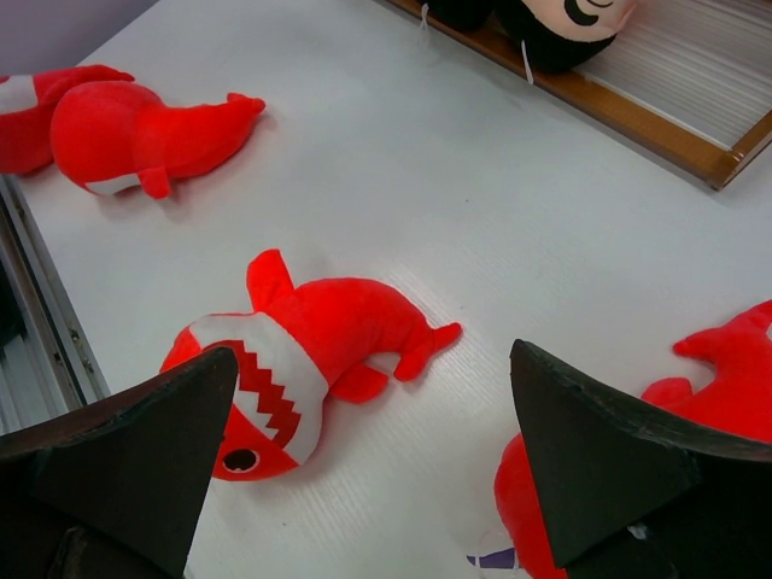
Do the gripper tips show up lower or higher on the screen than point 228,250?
Lower.
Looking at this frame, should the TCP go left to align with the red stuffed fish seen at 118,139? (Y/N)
Y.
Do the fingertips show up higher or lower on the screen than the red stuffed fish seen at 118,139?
Lower.
